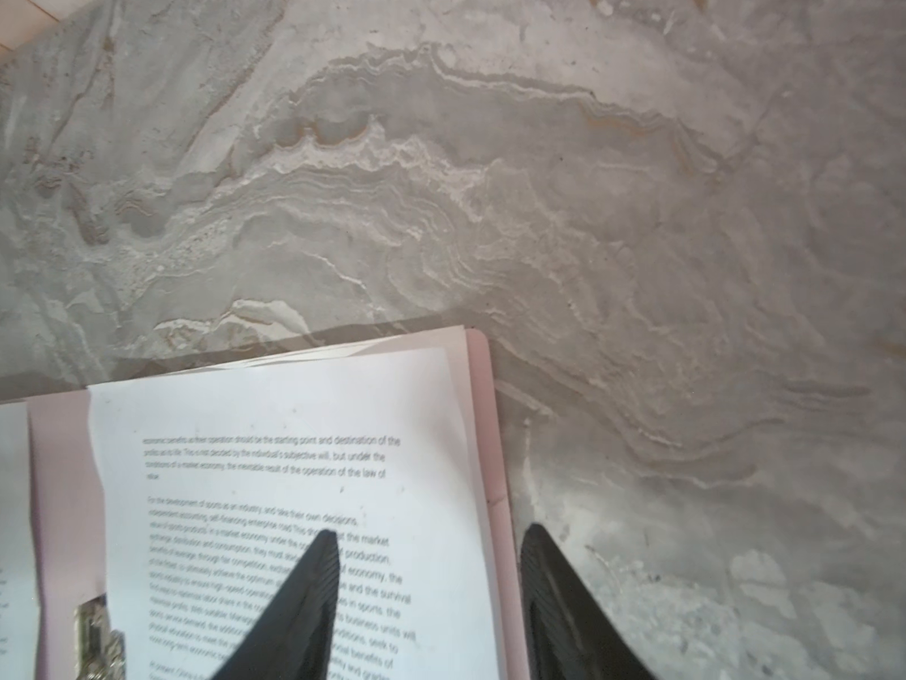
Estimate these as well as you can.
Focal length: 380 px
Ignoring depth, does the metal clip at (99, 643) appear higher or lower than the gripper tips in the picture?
Lower
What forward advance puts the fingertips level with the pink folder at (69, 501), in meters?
0.095 m
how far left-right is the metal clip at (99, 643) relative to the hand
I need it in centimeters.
Left: 16.5 cm
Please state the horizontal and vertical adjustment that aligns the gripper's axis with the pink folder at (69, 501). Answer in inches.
Left: 7.9 in, down: 3.6 in
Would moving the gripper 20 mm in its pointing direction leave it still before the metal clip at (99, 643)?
Yes
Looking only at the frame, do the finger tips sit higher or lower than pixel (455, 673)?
Higher
